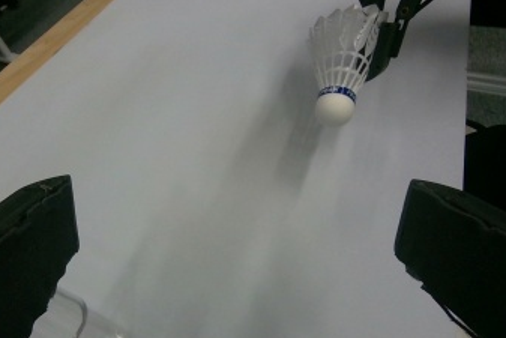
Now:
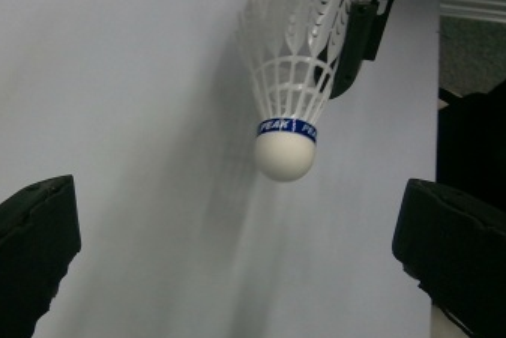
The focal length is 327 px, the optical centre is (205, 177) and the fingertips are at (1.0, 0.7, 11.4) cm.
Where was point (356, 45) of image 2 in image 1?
[384, 47]
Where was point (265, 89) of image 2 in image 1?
[324, 71]
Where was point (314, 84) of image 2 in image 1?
[356, 68]
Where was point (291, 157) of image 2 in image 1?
[339, 107]
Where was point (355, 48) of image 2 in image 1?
[383, 49]
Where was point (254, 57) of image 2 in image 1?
[318, 55]
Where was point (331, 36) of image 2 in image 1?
[367, 40]
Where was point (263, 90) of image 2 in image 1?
[323, 72]
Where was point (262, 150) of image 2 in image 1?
[320, 105]
